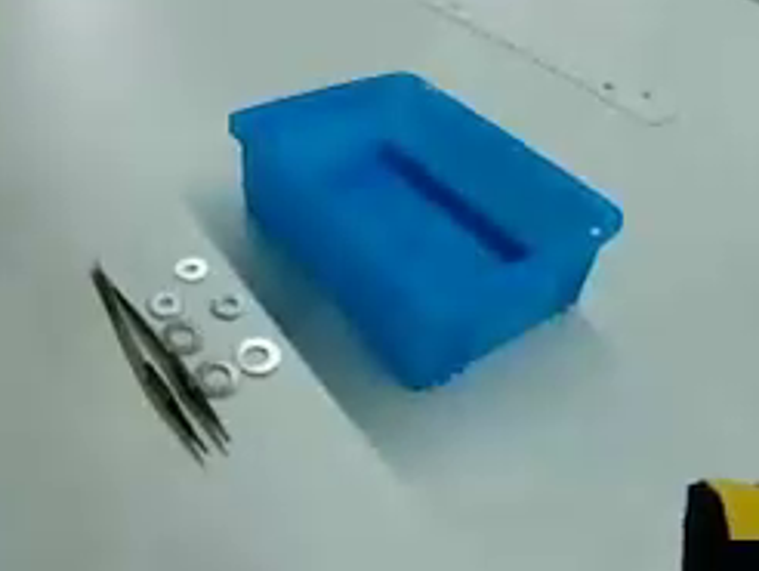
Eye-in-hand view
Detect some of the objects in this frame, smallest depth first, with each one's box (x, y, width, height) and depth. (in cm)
metal tweezers: [89, 262, 142, 201], 25.7 cm
metal washer: [234, 336, 50, 41], 27.0 cm
blue plastic bin: [228, 74, 395, 315], 33.8 cm

